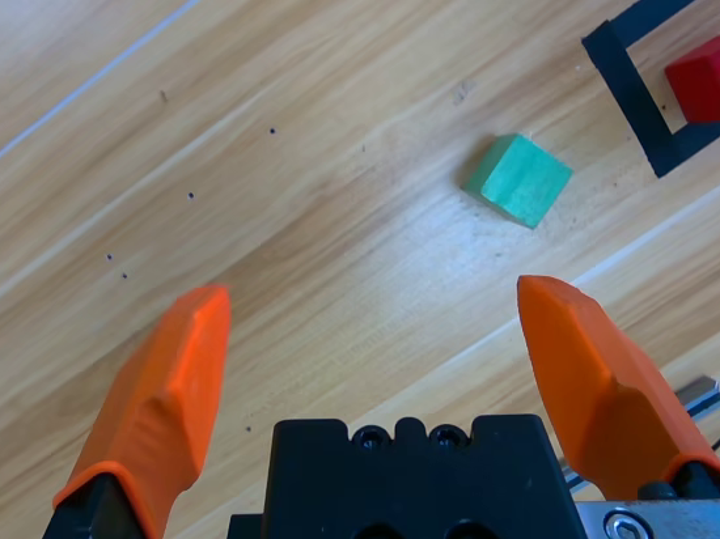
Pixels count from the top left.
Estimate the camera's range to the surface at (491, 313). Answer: 35.4 cm.
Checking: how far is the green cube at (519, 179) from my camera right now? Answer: 29.6 cm.
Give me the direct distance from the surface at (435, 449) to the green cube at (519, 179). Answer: 24.6 cm.
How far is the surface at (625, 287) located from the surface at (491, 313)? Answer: 9.2 cm.
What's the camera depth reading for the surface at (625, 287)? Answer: 35.4 cm.
